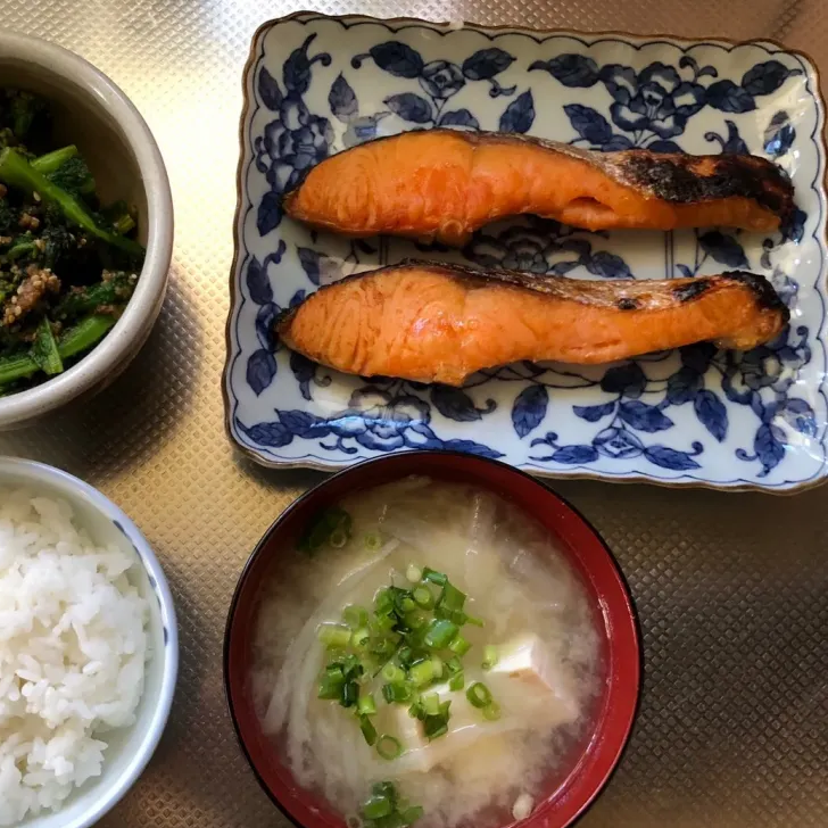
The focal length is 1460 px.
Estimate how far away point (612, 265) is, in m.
0.473
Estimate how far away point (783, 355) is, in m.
0.461
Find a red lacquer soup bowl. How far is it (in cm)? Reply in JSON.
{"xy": [579, 755], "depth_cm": 40.4}
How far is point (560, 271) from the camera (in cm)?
47.2
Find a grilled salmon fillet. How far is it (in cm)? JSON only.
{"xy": [518, 321], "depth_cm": 44.6}
